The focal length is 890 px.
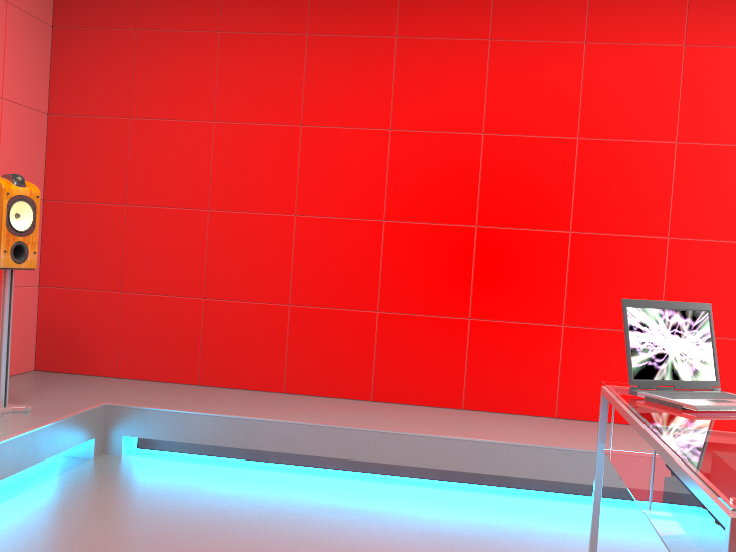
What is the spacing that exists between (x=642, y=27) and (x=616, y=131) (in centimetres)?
55

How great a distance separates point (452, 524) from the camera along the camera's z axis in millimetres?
3571

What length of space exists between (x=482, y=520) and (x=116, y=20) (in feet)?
11.2

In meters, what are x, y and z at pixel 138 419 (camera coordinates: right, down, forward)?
(-1.11, 0.69, 4.26)

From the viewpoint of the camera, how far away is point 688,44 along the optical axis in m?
4.69

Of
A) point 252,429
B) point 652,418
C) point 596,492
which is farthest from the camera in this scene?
point 252,429

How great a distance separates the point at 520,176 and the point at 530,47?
683 millimetres

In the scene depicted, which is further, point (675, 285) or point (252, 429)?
point (675, 285)

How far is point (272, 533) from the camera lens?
3284 millimetres

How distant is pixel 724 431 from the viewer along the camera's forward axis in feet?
7.00

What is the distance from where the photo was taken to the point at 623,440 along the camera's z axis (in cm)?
430

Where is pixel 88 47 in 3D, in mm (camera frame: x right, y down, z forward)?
(-1604, -1311, 5108)

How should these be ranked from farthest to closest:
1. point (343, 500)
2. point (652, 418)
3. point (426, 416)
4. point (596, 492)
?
point (426, 416) → point (343, 500) → point (596, 492) → point (652, 418)

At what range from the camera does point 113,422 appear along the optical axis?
14.0 feet

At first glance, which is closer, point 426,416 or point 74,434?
point 74,434

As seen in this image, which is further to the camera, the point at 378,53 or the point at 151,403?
the point at 378,53

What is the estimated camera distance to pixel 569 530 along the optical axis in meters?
3.61

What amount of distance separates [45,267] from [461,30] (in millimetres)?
2718

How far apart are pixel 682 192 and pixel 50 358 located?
364cm

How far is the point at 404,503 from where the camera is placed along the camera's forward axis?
3829 mm

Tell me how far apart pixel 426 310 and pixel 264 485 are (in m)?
1.42

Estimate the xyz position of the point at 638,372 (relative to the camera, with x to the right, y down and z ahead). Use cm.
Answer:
(80, 29, 265)

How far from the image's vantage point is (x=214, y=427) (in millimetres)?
4216
